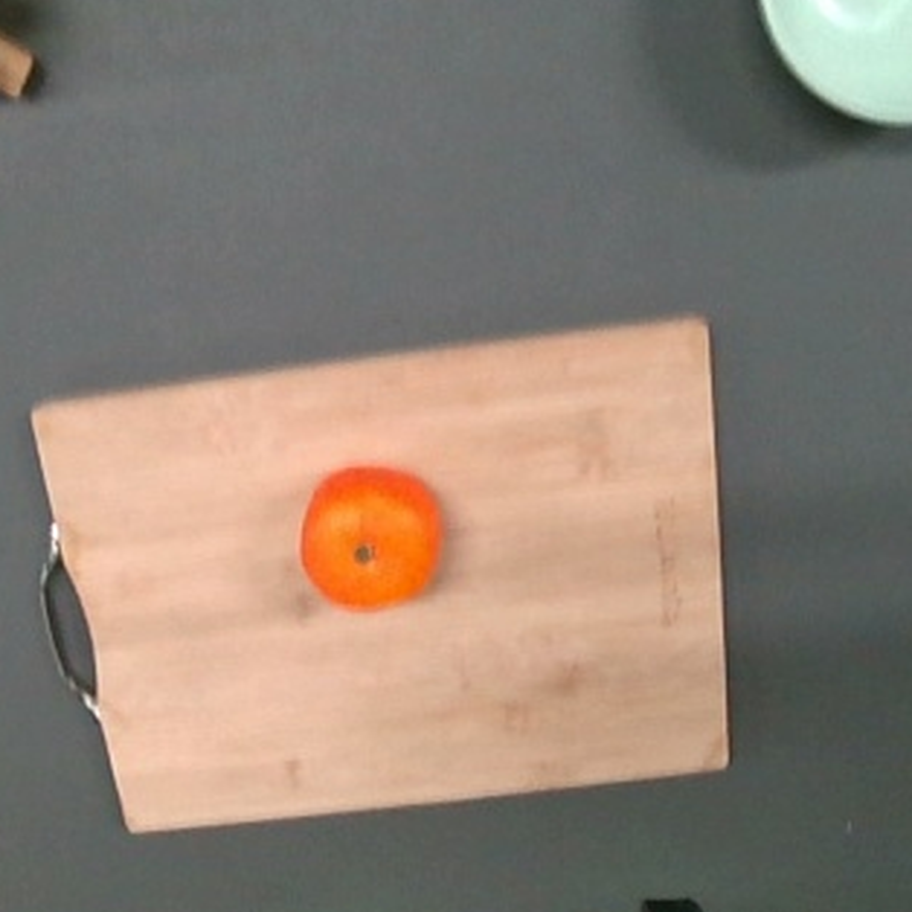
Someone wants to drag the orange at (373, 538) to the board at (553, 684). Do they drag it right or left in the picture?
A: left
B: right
B
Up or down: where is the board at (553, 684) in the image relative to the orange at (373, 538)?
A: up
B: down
B
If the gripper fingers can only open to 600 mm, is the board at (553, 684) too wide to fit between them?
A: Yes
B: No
B
